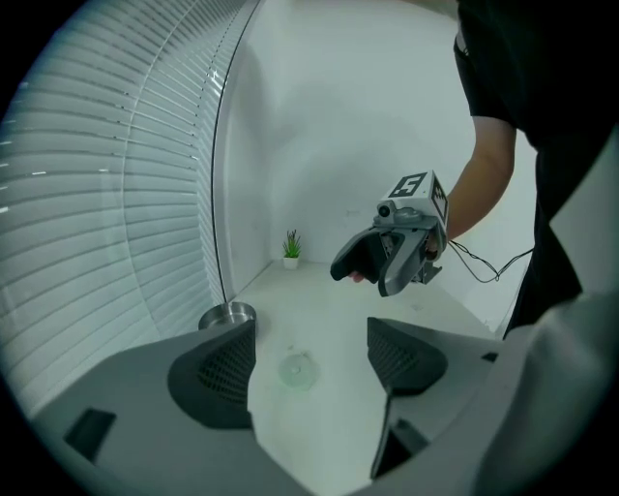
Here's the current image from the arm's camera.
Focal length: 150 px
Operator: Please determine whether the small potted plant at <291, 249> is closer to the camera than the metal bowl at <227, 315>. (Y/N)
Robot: N
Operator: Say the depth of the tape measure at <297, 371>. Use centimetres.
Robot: about 16.6 cm
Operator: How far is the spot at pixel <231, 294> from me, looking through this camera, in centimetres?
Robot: about 32.8 cm
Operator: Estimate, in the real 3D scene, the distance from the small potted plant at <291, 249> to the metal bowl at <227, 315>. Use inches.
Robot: about 11.6 in
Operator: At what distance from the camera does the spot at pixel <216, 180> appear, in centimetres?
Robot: about 26.2 cm
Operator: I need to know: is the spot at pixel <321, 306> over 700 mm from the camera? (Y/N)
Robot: N
